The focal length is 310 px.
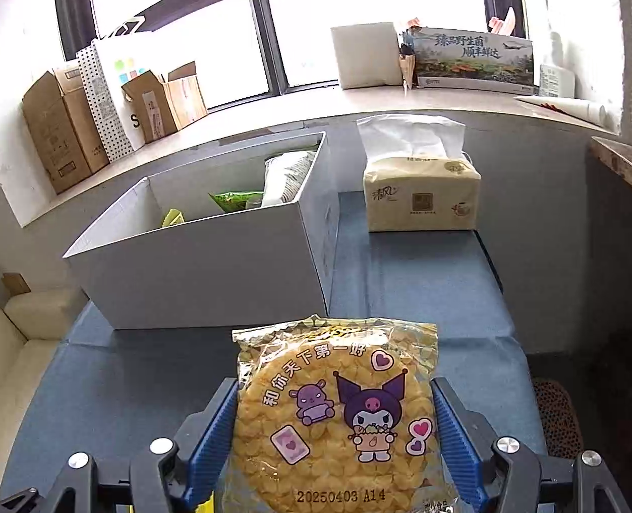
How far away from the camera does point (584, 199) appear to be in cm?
39.7

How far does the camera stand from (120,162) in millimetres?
685

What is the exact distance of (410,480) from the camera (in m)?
0.078

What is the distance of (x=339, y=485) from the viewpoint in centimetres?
7.9

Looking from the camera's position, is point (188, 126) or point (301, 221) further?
point (188, 126)

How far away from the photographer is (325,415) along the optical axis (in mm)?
94

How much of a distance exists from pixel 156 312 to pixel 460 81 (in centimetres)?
75.0

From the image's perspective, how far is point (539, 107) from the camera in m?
0.429

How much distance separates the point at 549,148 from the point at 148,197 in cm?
63.4

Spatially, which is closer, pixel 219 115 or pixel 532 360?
pixel 532 360

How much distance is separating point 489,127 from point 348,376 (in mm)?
444

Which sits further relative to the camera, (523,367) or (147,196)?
(147,196)

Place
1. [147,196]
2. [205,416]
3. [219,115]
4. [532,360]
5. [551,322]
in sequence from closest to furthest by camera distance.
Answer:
[205,416], [147,196], [551,322], [532,360], [219,115]

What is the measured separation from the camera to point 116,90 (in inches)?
26.05

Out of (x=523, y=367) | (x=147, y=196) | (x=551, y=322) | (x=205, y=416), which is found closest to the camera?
(x=205, y=416)

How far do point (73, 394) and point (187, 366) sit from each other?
0.572 ft

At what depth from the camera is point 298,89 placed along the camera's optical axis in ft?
2.909

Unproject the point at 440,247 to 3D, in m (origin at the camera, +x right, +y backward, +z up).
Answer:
(0.141, -0.334, 0.014)

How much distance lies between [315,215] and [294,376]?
17.9 cm

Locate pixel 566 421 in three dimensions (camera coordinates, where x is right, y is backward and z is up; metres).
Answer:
(0.699, -0.556, -0.427)

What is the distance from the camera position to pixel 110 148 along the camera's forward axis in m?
0.747

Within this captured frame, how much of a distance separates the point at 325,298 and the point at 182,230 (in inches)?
5.23

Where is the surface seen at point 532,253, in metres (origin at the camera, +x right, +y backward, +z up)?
(0.407, -0.485, 0.021)
